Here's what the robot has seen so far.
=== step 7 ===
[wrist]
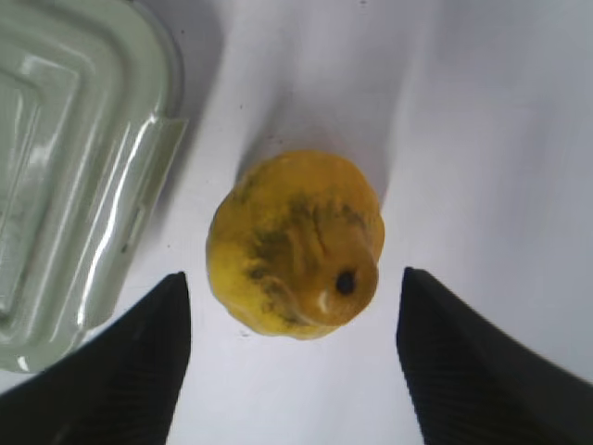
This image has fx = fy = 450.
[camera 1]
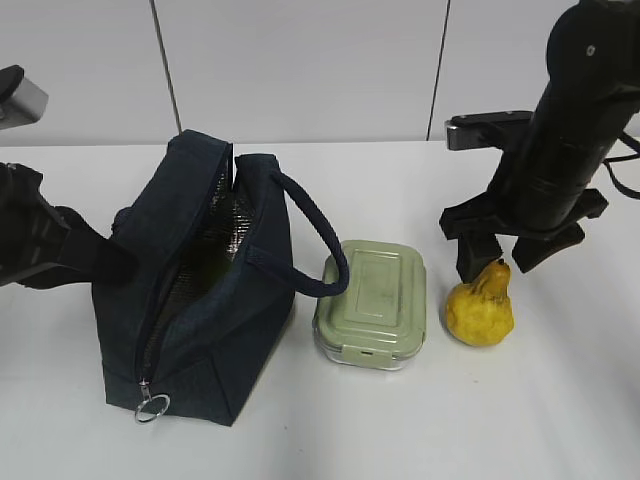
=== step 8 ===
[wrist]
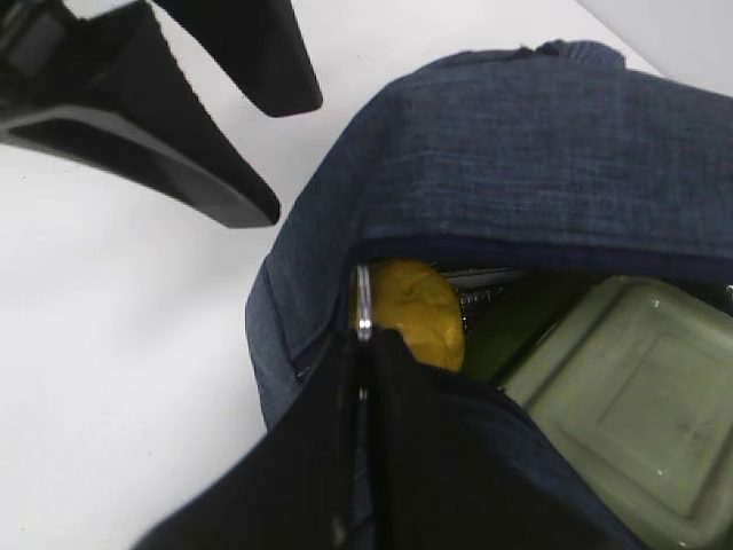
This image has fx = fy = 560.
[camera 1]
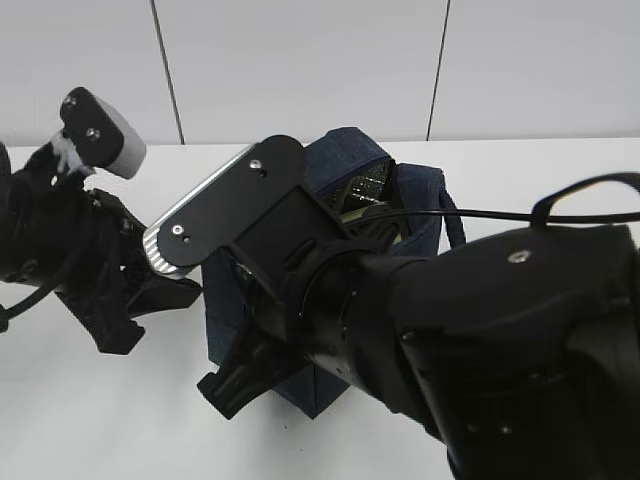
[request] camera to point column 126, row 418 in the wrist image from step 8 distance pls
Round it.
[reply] 11 in
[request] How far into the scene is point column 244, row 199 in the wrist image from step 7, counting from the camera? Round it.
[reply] 6 in
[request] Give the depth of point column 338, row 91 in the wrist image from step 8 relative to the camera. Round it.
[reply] 17 in
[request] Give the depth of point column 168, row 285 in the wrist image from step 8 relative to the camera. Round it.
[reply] 13 in
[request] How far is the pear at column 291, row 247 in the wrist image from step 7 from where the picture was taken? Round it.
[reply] 5 in
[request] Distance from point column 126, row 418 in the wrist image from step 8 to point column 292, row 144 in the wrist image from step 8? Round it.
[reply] 8 in
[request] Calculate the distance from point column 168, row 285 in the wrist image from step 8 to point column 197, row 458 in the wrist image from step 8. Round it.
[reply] 4 in
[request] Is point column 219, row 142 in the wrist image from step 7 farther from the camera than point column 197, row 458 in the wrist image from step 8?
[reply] no
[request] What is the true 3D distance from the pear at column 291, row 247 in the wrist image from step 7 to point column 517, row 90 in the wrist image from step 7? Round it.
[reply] 5 in
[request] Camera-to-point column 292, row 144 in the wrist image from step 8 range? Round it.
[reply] 16 in
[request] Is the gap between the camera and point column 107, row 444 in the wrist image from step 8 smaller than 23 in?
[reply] yes
